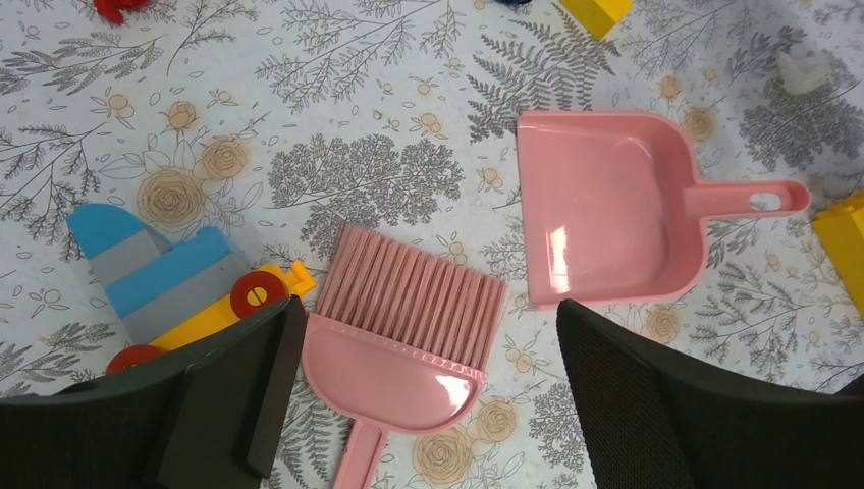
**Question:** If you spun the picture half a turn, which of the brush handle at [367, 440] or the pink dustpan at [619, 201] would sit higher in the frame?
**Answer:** the brush handle

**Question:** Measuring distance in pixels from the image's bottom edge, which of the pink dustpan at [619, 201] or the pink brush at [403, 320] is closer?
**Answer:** the pink brush

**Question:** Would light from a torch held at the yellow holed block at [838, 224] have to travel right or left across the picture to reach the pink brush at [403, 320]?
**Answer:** left

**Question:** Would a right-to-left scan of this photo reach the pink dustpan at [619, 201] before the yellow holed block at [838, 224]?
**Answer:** no

